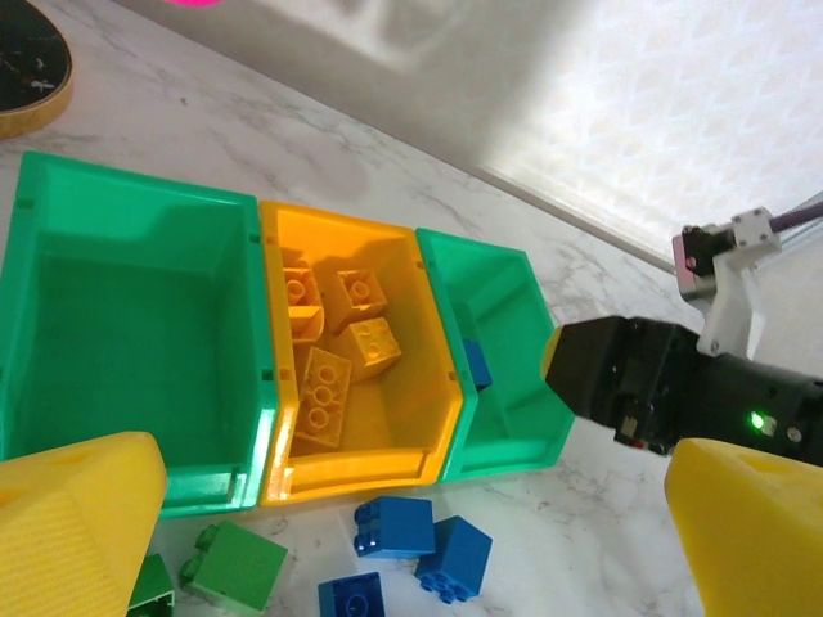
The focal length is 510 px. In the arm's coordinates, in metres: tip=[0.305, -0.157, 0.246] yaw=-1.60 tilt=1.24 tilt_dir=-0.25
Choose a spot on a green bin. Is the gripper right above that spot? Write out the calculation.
Green bin: pixel (129, 219)
Spot straight below the gripper: (180, 591)
Offset right in the image ≈ -0.087 m
Offset up in the image ≈ 0.182 m
Image right, in the arm's axes = (cos(yaw), sin(yaw)) = (cos(-1.60), sin(-1.60)) = (-0.029, -1.000)
Image up, in the arm's axes = (-sin(yaw), cos(yaw)) = (1.000, -0.029)
Move = offset right · image right + offset up · image up = -0.087 · (-0.029, -1.000) + 0.182 · (1.000, -0.029) = (0.185, 0.082) m
Target = tip + move = (0.305, -0.157) + (0.185, 0.082) = (0.490, -0.075) m
Length of the move = √(0.185² + 0.082²) = 0.202 m
Lined up (within 0.02 m)? 0.202 ≥ 0.02, so no
